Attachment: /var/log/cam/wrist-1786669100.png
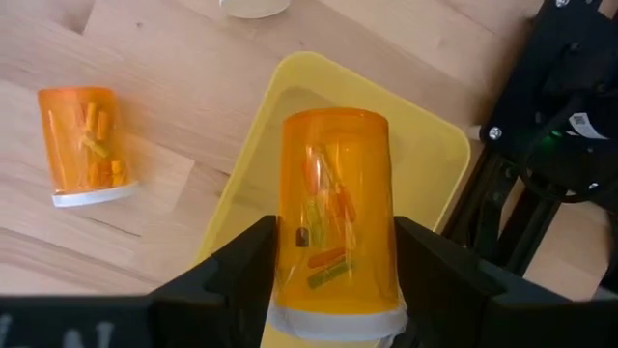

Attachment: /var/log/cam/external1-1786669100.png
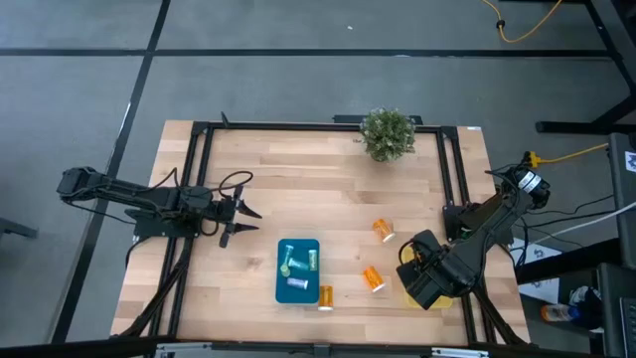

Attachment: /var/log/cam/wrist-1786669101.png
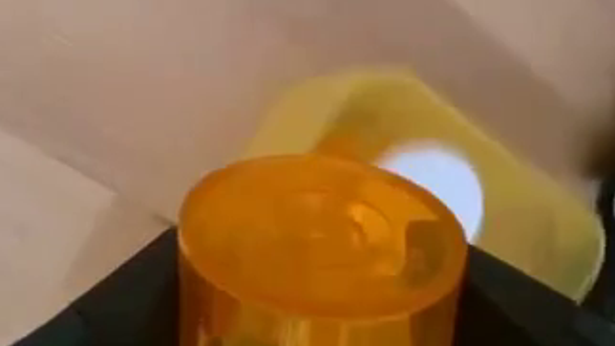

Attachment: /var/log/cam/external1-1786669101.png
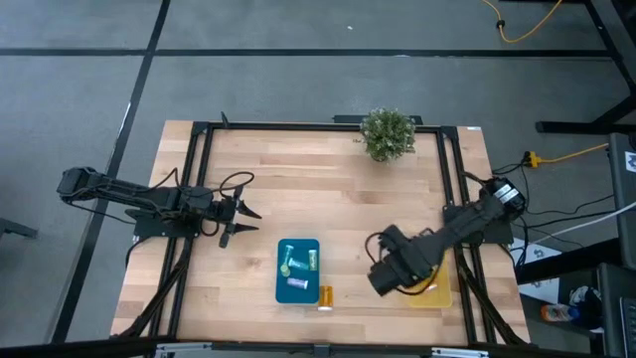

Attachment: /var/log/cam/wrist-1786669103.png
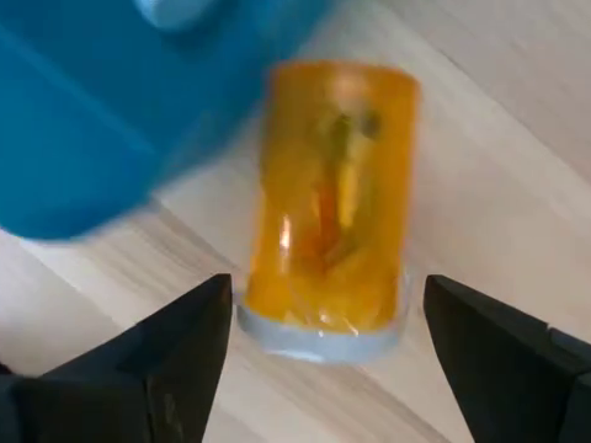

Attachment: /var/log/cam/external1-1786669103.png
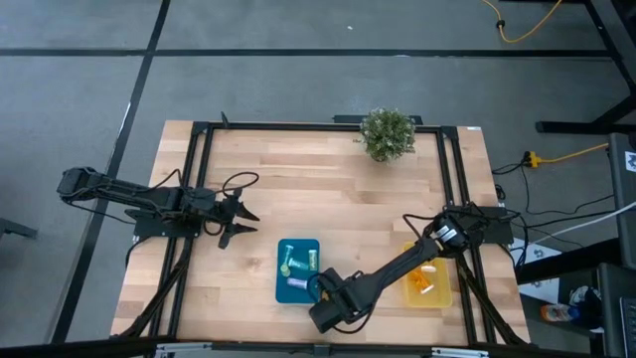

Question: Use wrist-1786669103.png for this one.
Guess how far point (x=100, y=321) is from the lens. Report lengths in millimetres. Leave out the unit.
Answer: 148

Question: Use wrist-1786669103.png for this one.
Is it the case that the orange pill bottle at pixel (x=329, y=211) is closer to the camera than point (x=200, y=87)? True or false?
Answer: True

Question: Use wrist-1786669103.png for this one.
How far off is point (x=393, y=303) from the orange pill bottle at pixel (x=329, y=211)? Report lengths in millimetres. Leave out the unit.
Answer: 28

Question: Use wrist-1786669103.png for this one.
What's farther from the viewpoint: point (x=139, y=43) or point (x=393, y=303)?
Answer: point (x=139, y=43)

